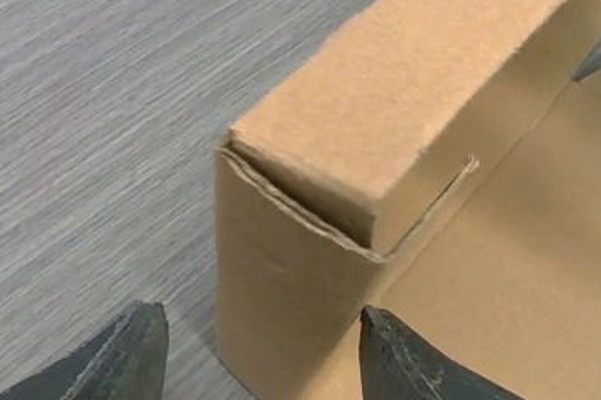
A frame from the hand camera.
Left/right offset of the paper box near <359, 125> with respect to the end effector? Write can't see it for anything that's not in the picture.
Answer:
right 1.7 cm
